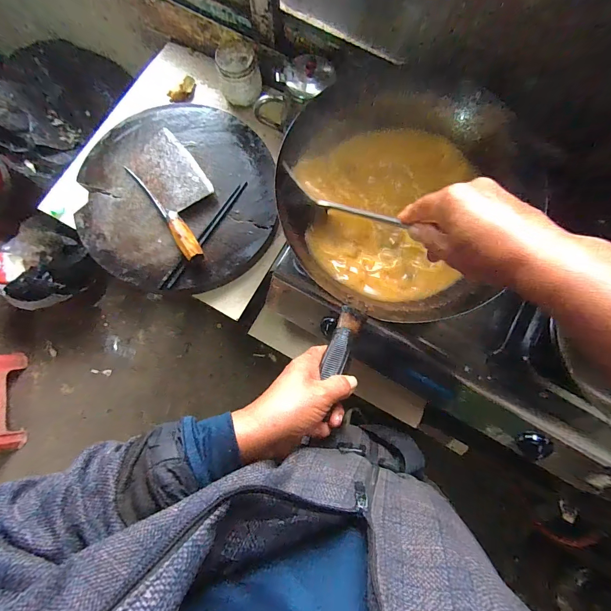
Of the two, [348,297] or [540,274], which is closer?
[540,274]

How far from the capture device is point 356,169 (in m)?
0.567

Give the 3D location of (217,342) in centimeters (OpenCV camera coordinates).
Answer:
(-37.6, 15.7, 145.7)

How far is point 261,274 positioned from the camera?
2.105 ft

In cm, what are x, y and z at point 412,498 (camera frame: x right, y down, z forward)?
(9.2, 16.5, 29.4)

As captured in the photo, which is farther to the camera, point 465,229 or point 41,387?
point 41,387

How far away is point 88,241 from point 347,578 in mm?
635

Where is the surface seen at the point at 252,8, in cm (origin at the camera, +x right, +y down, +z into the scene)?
(-9.1, -50.7, 58.8)

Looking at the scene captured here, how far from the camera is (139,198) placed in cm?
61.9

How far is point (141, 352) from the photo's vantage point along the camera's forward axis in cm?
140.3

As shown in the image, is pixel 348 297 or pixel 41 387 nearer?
pixel 348 297

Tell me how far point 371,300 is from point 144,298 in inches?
46.17

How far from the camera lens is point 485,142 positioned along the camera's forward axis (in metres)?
0.543

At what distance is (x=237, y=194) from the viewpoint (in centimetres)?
62.7

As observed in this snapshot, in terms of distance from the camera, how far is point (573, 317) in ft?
0.756

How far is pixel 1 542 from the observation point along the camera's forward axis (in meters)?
0.244

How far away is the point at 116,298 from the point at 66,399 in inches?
16.87

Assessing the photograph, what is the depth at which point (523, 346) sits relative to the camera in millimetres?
579

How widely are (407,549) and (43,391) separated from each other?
60.51 inches

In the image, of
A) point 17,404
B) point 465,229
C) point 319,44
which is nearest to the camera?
point 465,229

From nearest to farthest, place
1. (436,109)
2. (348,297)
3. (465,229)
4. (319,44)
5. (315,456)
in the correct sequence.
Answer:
(465,229), (315,456), (348,297), (436,109), (319,44)

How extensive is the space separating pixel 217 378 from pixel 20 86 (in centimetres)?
112.6

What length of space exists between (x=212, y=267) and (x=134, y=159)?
256 millimetres
